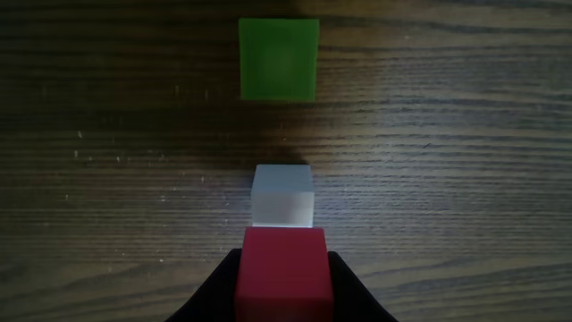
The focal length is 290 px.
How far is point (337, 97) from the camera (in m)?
0.127
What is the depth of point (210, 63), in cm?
12.2
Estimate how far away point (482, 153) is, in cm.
13.6
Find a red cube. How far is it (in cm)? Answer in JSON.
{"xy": [284, 293], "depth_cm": 6.8}
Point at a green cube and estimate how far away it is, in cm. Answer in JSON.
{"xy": [279, 40], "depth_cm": 9.2}
